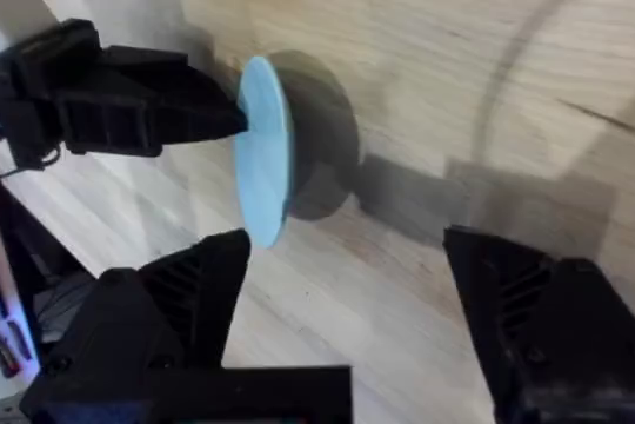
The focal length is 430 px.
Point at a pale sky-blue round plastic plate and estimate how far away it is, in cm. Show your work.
Pixel: (263, 145)
Edge pixels: (263, 58), (263, 246)
Span in the image = 246 - 58 = 188 px
Real span ~ 10.7 cm
Depth = focal length * real span / span in the image = 430 * 10.7 / 188 = 24.5 cm
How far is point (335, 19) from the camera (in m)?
0.231
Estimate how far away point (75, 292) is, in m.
2.599
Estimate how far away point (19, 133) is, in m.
0.238
